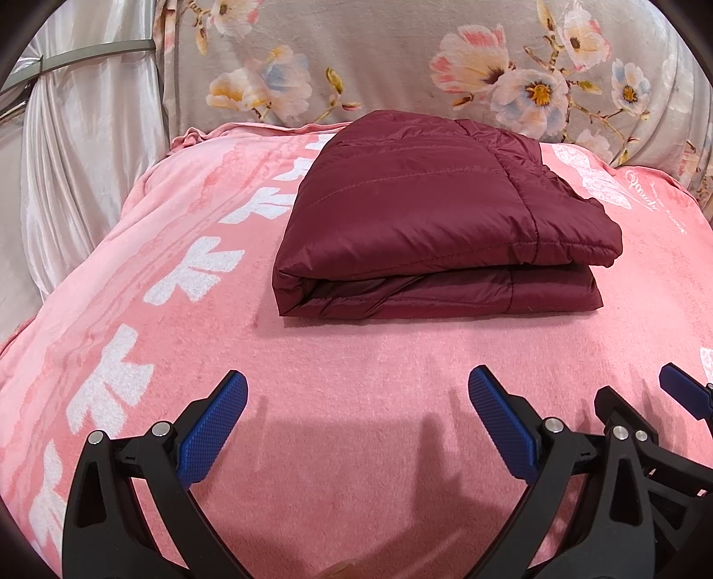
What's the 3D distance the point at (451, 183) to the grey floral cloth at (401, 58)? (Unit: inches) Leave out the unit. 19.4
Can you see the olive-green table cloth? No
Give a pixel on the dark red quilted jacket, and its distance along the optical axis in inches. (437, 218), 5.3 in
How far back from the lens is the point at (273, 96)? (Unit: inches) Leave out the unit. 20.4
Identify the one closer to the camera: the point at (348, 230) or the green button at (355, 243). Green button not visible
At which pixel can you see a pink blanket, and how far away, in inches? (357, 365), 6.0 in
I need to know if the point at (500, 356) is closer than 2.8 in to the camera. No
